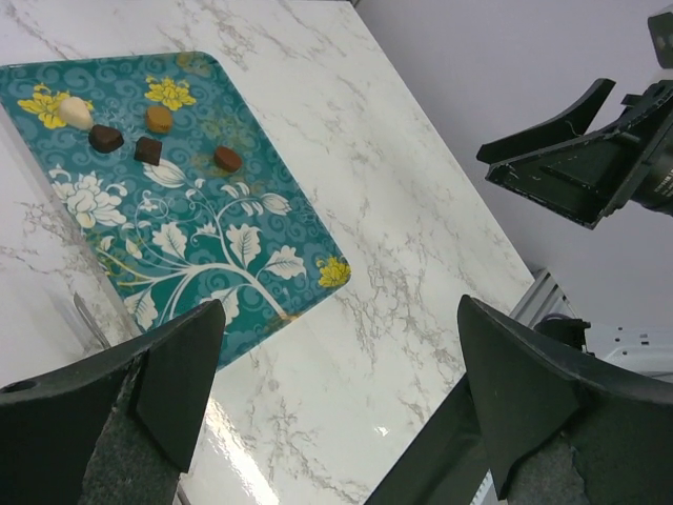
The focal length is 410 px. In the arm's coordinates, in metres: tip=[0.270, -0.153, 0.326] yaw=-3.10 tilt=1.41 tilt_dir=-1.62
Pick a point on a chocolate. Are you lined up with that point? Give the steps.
Chocolate: pixel (106, 139)
Where the gripper would land if lowered straight down: (172, 412)
Gap right in the picture: about -0.124 m
Gap up in the picture: about 0.263 m
Picture right, in the arm's axes = (cos(yaw), sin(yaw)) = (cos(-3.10), sin(-3.10)) = (-0.999, -0.042)
Picture up, in the arm's axes = (-sin(yaw), cos(yaw)) = (0.042, -0.999)
Move = gap right * picture right + gap up * picture up = -0.124 * (-0.999, -0.042) + 0.263 * (0.042, -0.999) = (0.135, -0.258) m
Goal = tip + move = (0.270, -0.153) + (0.135, -0.258) = (0.405, -0.411) m
Length of the move = sqrt(0.135^2 + (-0.258)^2) = 0.291 m
Lined up (within 0.02 m)? 0.291 >= 0.02, so no
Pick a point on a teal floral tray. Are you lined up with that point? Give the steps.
Teal floral tray: pixel (183, 234)
Where the gripper would land if lowered straight down: (172, 412)
Gap right in the picture: about -0.025 m (measured in the arm's xy plane; from this camera angle, the point appears right of the landing spot)
Gap up in the picture: about 0.186 m
Picture right, in the arm's axes = (cos(yaw), sin(yaw)) = (cos(-3.10), sin(-3.10)) = (-0.999, -0.042)
Picture up, in the arm's axes = (-sin(yaw), cos(yaw)) = (0.042, -0.999)
Move = gap right * picture right + gap up * picture up = -0.025 * (-0.999, -0.042) + 0.186 * (0.042, -0.999) = (0.033, -0.185) m
Goal = tip + move = (0.270, -0.153) + (0.033, -0.185) = (0.303, -0.338) m
Length of the move = sqrt(0.033^2 + (-0.185)^2) = 0.188 m
Lined up (within 0.02 m)? 0.188 >= 0.02, so no
